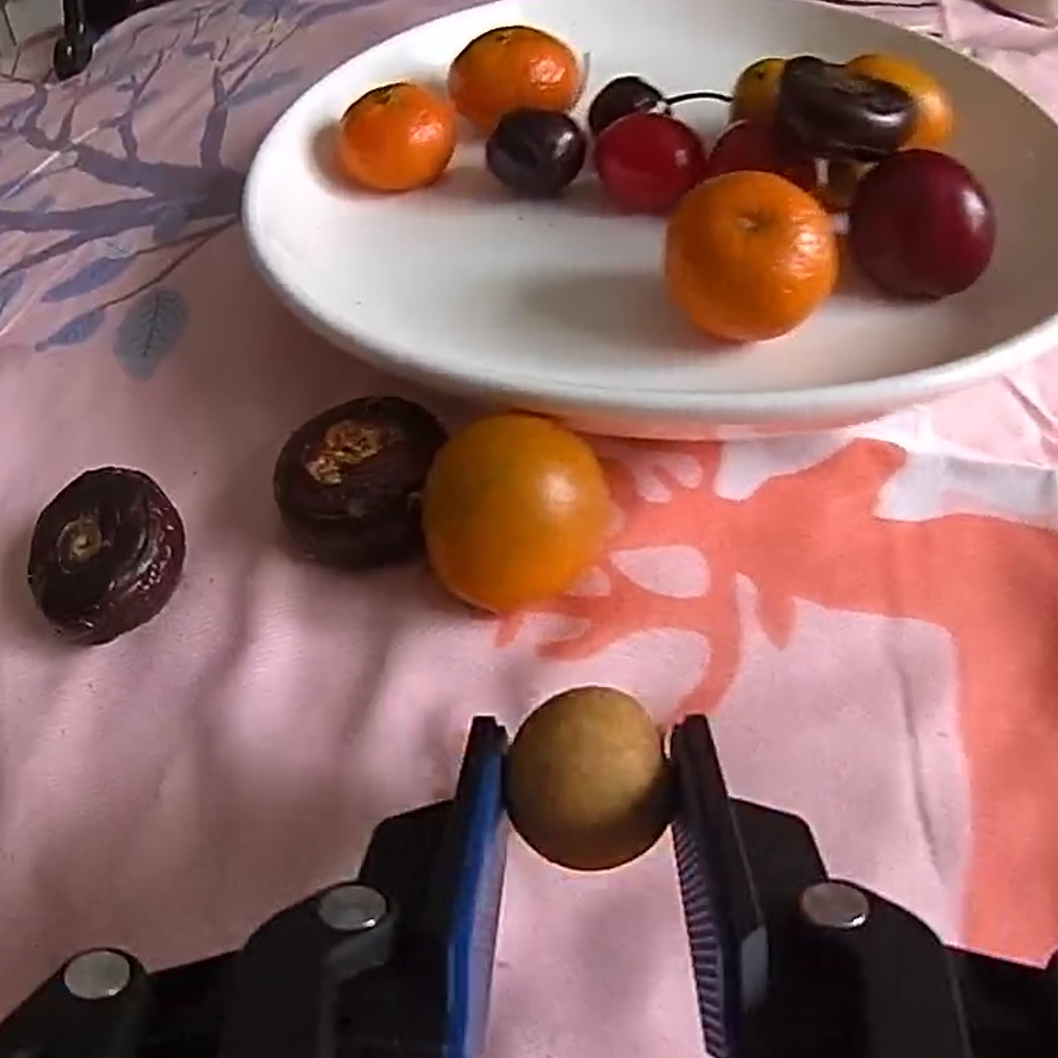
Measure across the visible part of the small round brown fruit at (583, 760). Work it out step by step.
Real size ≈ 2.5 cm
Edge pixels: (571, 688), (602, 869)
Size in the image = √((602 - 571)² + (869 - 688)²) = 184 px
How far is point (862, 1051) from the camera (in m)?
0.054
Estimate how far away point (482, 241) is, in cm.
24.1
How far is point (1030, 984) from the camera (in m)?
0.064
